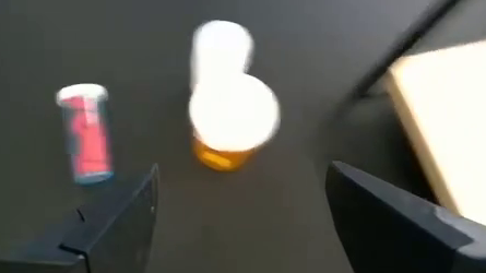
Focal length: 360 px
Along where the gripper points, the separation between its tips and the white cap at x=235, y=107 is 8.7 cm.
